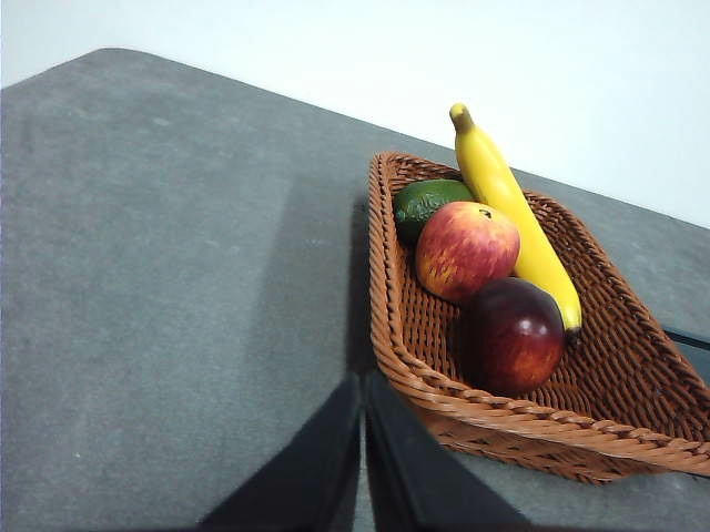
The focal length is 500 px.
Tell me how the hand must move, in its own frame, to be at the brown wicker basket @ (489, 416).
52 mm to the right, 63 mm down and 73 mm forward.
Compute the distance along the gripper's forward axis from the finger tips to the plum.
136 mm.
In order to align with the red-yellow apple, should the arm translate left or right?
Right.
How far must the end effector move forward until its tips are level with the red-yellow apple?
211 mm.
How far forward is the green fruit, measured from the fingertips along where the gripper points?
282 mm.
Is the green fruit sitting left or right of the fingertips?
Right.
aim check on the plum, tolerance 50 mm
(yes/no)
No.
